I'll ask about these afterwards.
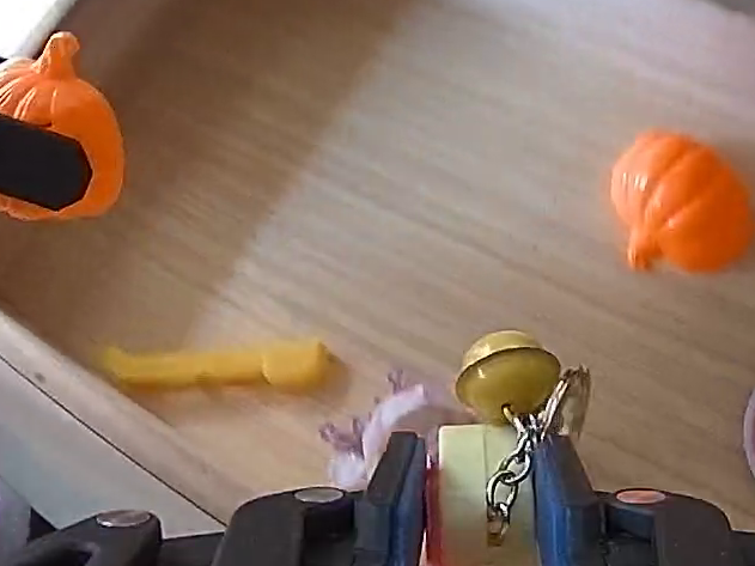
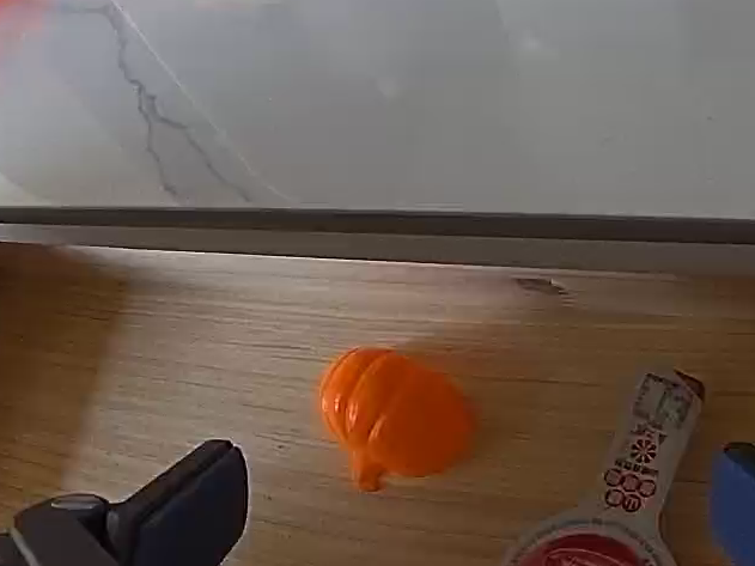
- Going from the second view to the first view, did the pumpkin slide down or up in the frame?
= up
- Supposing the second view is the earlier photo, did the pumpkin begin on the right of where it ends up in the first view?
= no
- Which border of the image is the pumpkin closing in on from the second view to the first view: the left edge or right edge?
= right edge
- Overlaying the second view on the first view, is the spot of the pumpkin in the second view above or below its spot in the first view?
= below
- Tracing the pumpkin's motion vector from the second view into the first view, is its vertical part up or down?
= up
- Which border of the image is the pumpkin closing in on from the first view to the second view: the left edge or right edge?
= left edge
